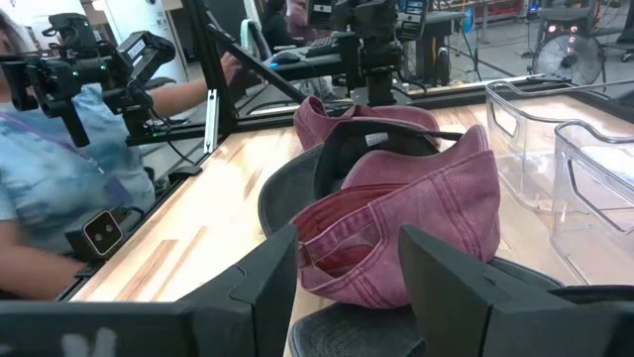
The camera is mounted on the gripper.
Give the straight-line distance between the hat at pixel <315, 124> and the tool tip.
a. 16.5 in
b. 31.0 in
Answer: a
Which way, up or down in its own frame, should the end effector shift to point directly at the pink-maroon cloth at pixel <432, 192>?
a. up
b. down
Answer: b
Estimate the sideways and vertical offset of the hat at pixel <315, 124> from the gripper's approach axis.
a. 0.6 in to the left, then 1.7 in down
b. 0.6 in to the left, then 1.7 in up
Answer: a
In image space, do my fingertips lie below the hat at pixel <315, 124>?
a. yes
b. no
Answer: a
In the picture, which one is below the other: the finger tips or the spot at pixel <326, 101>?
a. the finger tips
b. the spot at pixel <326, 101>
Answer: a
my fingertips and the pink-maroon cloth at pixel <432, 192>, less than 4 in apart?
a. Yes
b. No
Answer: b
